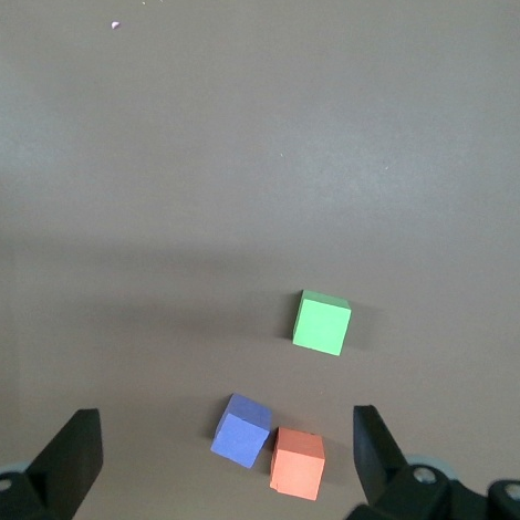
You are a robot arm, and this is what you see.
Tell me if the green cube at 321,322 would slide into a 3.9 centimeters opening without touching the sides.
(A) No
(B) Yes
(A) No
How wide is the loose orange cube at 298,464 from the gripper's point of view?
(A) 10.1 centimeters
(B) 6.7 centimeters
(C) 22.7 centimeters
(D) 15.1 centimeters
(B) 6.7 centimeters
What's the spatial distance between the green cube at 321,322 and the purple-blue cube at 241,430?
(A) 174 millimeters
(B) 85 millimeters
(A) 174 millimeters
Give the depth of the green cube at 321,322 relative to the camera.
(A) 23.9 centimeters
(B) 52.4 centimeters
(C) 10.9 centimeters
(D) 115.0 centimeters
(B) 52.4 centimeters
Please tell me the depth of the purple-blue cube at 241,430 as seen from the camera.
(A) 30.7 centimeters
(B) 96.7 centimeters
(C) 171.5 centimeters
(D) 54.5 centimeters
(D) 54.5 centimeters
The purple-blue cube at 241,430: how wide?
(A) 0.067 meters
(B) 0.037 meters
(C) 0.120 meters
(A) 0.067 meters
